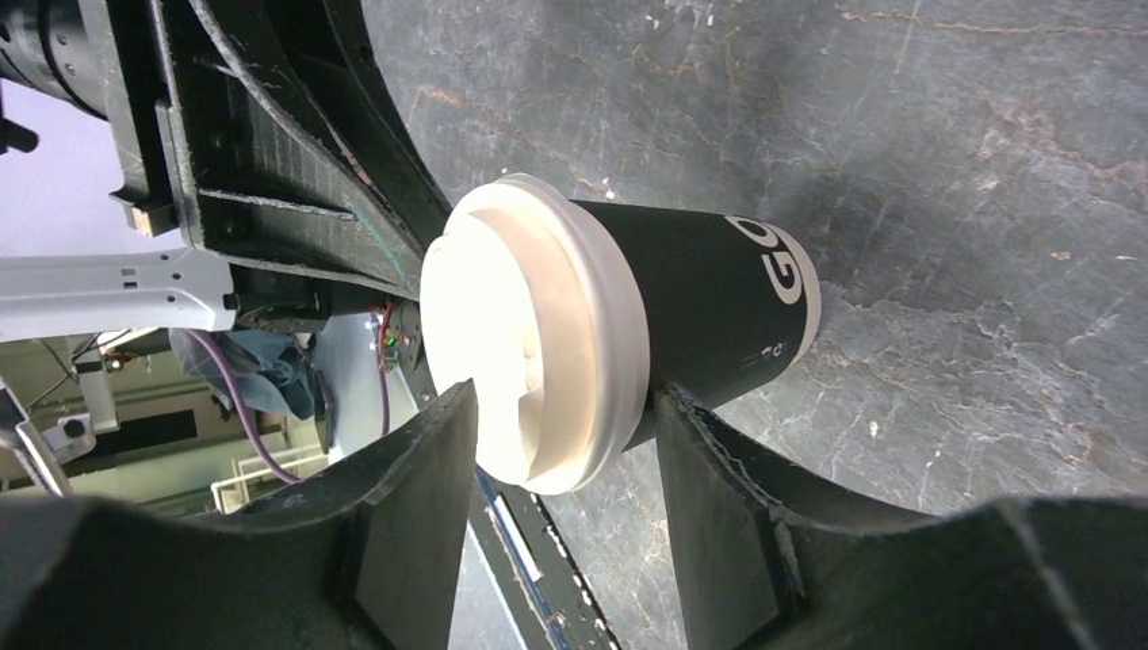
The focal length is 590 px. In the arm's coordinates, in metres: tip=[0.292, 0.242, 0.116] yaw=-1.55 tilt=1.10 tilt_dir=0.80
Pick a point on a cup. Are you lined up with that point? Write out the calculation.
Cup: pixel (704, 312)
Spot straight below the gripper: (564, 392)
Offset right in the image ≈ 0.011 m
Offset up in the image ≈ 0.018 m
Image right, in the arm's axes = (cos(yaw), sin(yaw)) = (cos(-1.55), sin(-1.55)) = (0.021, -1.000)
Image up, in the arm's axes = (-sin(yaw), cos(yaw)) = (1.000, 0.021)
Move = offset right · image right + offset up · image up = 0.011 · (0.021, -1.000) + 0.018 · (1.000, 0.021) = (0.018, -0.011) m
Goal = tip + move = (0.292, 0.242) + (0.018, -0.011) = (0.310, 0.231) m
Length of the move = √(0.018² + (-0.011)²) = 0.021 m
Lined up (within 0.02 m)? 0.021 ≥ 0.02, so no
